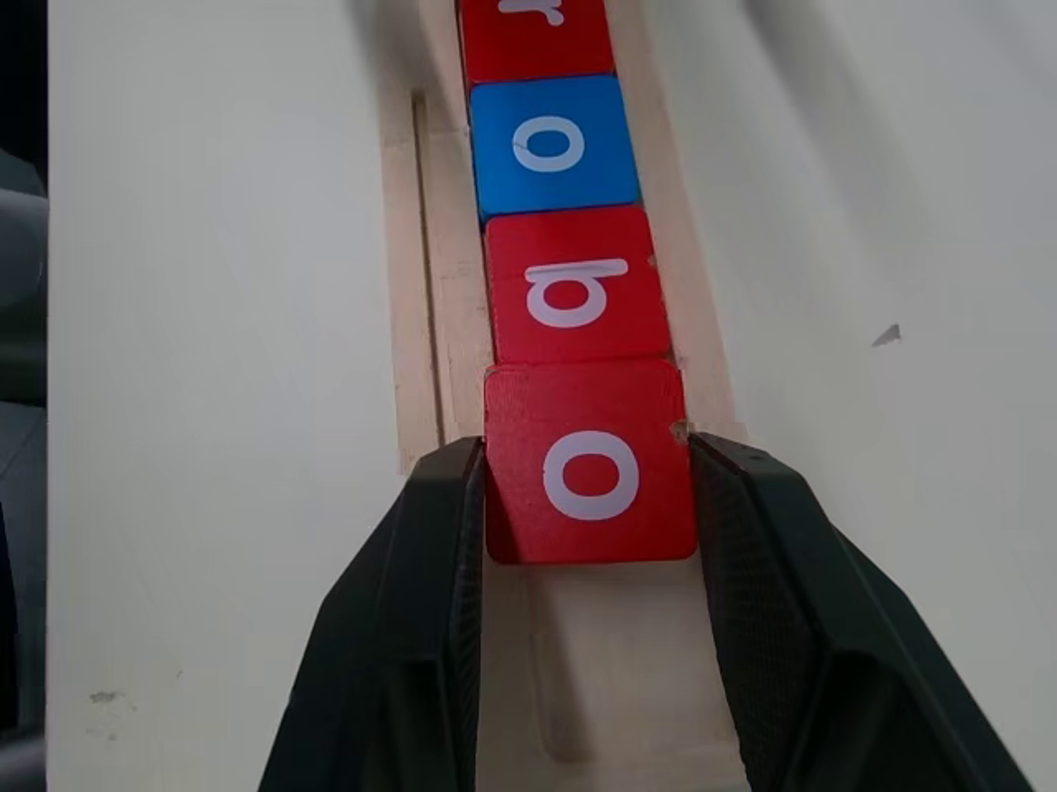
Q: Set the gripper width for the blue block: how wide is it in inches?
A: 1.1 inches
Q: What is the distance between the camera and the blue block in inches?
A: 4.5 inches
